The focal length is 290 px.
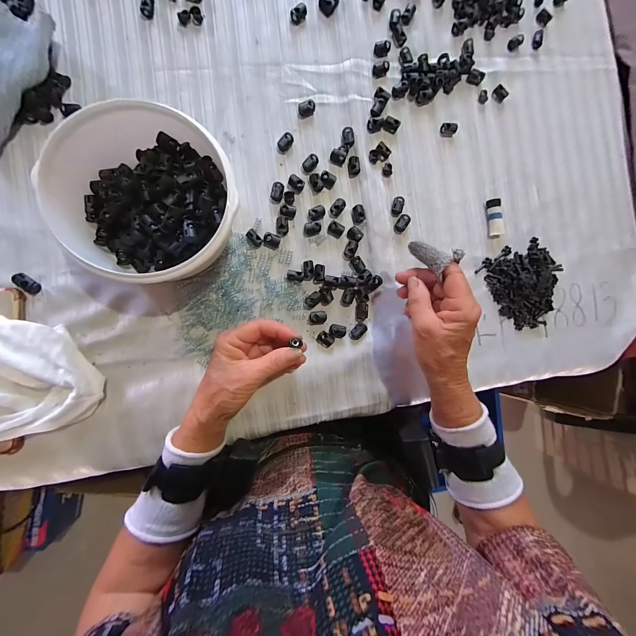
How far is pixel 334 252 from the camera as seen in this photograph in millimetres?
362

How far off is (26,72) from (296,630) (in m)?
0.55

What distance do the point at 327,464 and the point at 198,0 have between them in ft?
1.88

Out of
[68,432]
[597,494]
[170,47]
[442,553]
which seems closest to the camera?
[442,553]

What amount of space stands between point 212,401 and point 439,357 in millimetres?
219

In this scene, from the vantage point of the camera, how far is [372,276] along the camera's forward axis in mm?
361

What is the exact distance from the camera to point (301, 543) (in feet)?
0.85

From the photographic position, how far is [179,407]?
0.33 meters

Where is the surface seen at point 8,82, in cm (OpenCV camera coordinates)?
(-30.6, -23.3, 28.7)

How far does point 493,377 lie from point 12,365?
527 mm

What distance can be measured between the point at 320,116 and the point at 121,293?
32.0 cm

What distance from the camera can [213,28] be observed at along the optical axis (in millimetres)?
346

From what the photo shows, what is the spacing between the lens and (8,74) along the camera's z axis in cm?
28.8

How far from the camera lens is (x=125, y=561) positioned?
0.870ft

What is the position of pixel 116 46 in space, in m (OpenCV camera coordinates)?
(-0.229, -0.310, 0.331)

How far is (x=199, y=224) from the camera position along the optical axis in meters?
0.28

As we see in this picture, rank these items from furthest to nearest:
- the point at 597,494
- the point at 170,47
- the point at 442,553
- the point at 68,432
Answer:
the point at 597,494, the point at 170,47, the point at 68,432, the point at 442,553

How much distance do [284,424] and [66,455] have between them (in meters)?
0.23

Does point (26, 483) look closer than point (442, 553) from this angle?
No

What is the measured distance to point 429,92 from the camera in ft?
1.23

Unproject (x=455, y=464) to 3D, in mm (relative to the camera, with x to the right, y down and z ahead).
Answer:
(143, 152, 300)

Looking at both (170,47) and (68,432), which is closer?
(68,432)

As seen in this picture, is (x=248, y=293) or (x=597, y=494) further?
(x=597, y=494)
